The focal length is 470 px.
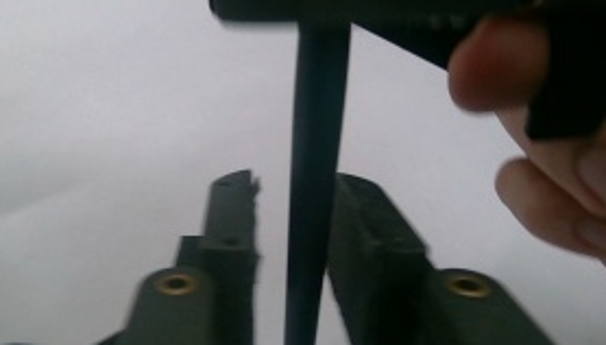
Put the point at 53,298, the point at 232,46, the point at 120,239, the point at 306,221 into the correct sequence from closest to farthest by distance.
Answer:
the point at 306,221 → the point at 53,298 → the point at 120,239 → the point at 232,46

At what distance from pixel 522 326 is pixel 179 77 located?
285 mm

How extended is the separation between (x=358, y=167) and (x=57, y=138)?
0.572 feet

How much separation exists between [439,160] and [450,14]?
0.290 meters

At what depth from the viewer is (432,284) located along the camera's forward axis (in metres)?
0.075

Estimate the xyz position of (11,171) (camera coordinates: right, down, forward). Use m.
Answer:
(-0.134, -0.001, 0.204)

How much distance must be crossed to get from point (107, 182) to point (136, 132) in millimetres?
46

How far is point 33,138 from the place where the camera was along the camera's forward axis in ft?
0.739

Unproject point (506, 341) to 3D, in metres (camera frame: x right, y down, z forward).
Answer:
(0.026, 0.022, 0.063)

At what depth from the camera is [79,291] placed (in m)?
0.170

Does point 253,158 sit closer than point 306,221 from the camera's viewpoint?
No

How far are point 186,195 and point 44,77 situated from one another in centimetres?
12.2

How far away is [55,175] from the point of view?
21.1 centimetres

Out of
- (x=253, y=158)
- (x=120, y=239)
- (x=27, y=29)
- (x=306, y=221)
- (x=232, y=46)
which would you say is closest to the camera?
(x=306, y=221)

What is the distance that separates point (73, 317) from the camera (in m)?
0.161

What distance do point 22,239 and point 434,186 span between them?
236 mm

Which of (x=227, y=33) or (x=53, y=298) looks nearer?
(x=53, y=298)

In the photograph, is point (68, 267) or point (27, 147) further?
point (27, 147)

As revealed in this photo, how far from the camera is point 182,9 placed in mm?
395

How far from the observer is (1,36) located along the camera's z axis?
0.945ft

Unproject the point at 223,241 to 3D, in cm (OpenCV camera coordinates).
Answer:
(-1.4, 1.2, 8.1)

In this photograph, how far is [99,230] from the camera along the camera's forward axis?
0.642 ft

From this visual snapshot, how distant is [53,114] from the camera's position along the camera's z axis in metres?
0.245
